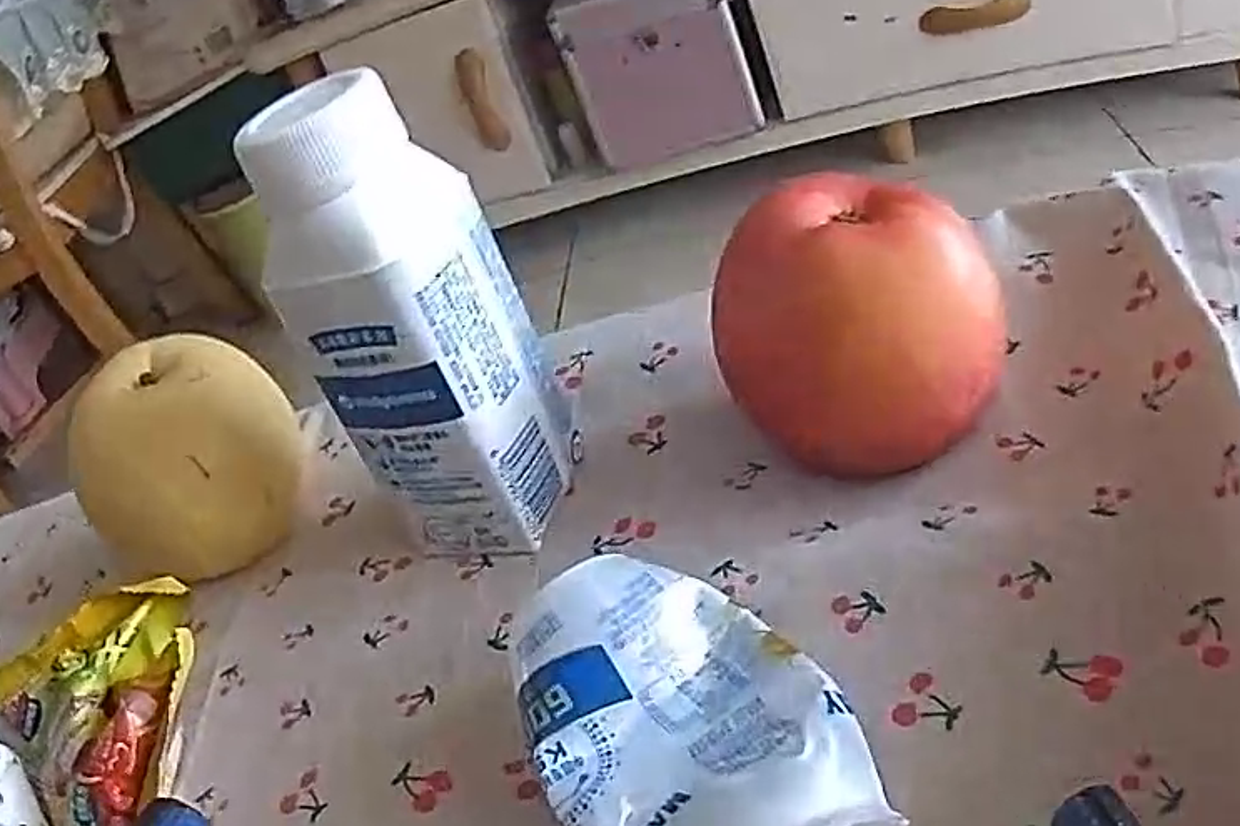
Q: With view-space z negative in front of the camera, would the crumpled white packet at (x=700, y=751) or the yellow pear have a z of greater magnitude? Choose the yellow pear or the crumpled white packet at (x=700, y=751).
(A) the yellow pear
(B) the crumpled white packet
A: (A)
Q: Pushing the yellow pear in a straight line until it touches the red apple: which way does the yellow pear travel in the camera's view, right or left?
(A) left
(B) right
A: (B)
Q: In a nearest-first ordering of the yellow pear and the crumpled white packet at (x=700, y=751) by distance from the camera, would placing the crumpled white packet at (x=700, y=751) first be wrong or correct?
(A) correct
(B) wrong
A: (A)
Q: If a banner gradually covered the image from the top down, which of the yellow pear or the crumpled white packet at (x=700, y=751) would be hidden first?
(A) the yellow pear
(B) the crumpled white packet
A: (A)
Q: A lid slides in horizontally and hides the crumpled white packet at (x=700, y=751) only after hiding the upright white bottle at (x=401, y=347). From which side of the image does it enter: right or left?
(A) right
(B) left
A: (B)
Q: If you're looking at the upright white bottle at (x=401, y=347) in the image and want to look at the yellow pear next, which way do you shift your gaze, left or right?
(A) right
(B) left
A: (B)
